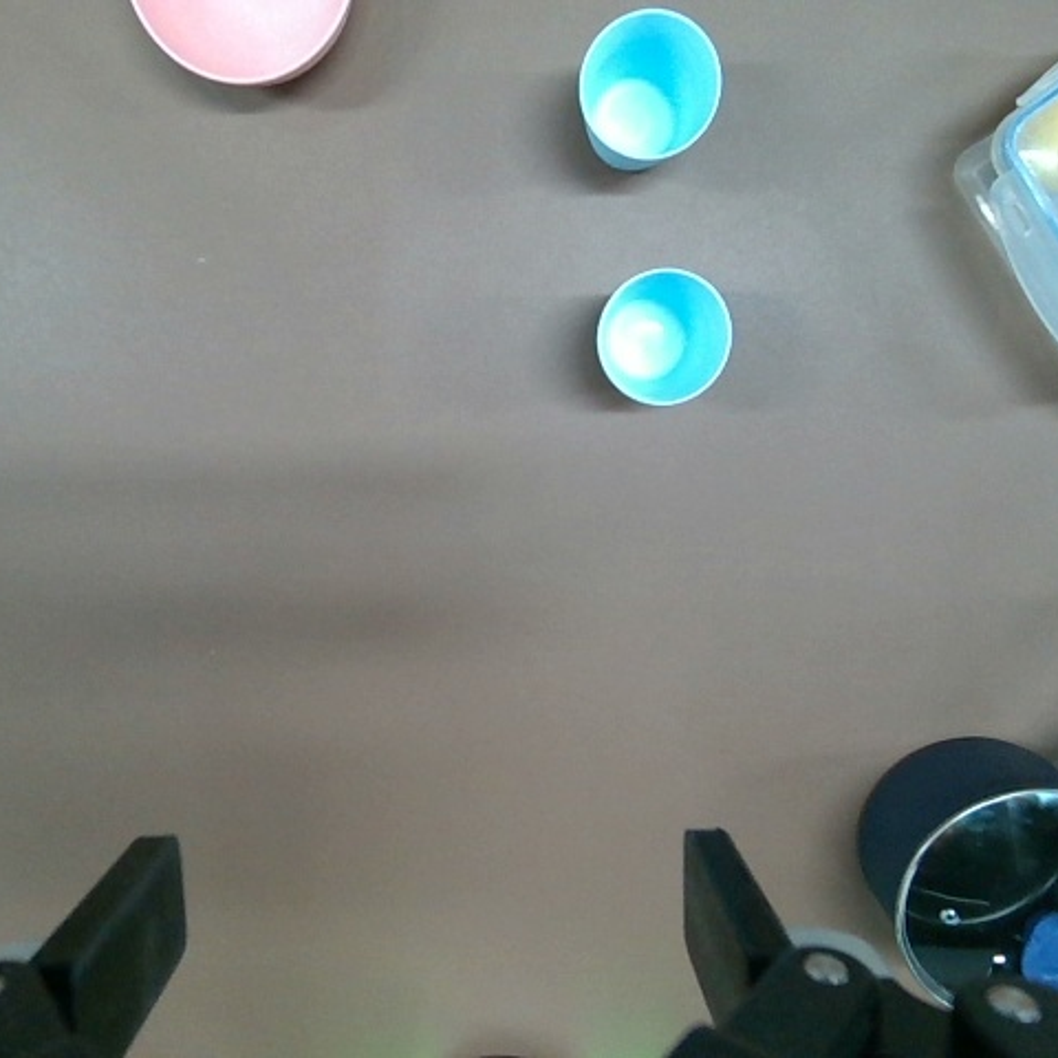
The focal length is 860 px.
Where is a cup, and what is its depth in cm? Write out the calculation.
Pixel: (666, 325)
Endpoints: (664, 270), (664, 404)
Size in pixels = 404 - 270 = 134 px
Real size: about 8.4 cm
Distance = focal length * real size / size in pixels = 860 * 8.4 / 134 = 53.9 cm
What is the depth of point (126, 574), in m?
0.620
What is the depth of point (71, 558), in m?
0.620
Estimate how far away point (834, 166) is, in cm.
54.3
